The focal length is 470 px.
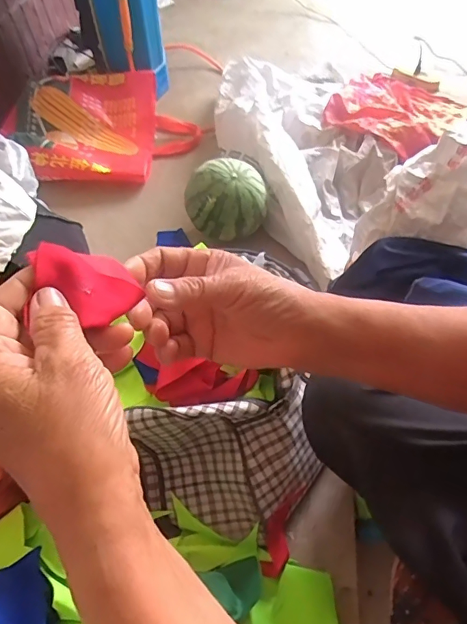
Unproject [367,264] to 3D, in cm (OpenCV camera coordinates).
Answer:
(22.5, -8.0, 78.2)

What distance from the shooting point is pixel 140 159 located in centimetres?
118.3

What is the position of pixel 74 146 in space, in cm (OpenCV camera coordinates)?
(-42.2, -43.9, 124.0)

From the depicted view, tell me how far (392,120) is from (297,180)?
323 millimetres

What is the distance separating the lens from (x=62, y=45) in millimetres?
1489

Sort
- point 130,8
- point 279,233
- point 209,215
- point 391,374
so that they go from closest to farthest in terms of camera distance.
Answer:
point 391,374 < point 209,215 < point 279,233 < point 130,8

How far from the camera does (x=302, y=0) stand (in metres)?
1.76

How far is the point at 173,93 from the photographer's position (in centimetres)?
138.6

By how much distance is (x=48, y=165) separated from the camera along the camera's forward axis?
1126mm

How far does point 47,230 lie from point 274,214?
460 mm

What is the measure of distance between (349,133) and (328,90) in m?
0.30

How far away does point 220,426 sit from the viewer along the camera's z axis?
63.2 centimetres

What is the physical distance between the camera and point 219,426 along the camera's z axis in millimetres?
632

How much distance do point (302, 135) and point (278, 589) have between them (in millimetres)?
1004

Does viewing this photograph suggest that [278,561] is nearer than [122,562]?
No

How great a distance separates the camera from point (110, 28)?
1242 mm

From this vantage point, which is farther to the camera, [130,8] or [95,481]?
[130,8]

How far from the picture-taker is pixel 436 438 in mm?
443

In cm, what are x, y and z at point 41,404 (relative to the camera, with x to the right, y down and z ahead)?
(-7.8, 3.7, 18.9)

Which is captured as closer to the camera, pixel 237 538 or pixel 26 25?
pixel 237 538

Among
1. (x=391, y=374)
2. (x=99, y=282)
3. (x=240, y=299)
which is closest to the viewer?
(x=99, y=282)

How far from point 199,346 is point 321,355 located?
86 mm

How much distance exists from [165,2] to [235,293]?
6.192 feet
